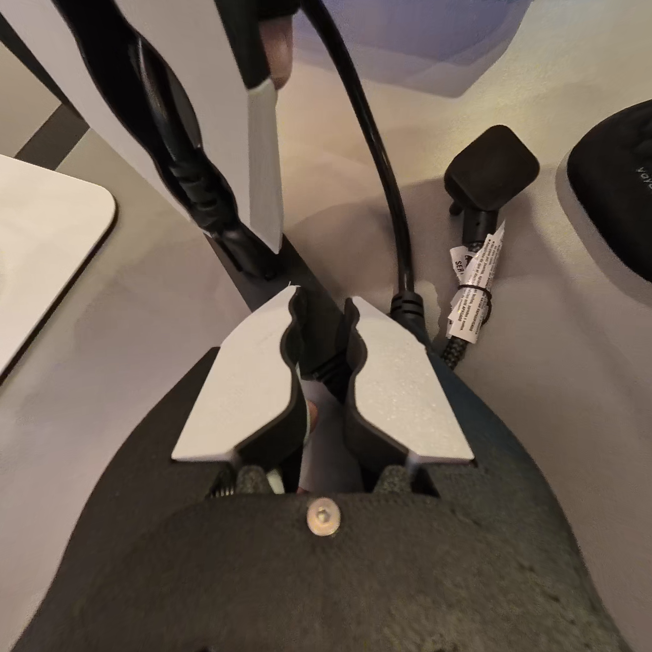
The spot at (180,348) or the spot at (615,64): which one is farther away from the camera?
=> spot at (615,64)
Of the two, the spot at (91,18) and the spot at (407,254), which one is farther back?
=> spot at (407,254)
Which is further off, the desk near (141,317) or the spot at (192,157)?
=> desk near (141,317)
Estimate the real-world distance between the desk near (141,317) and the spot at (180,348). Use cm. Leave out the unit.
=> 3.6
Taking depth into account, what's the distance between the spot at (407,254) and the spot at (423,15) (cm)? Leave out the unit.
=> 23.9
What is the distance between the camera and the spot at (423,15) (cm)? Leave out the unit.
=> 23.5
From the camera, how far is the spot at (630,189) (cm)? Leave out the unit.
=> 14.9
